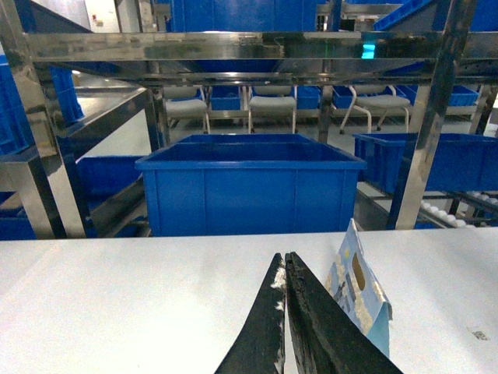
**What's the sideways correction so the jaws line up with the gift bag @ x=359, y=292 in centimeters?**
9.5 to the right

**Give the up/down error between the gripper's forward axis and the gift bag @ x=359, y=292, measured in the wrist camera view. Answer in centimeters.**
17.3 down

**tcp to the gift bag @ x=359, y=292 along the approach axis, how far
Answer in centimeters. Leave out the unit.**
14.2

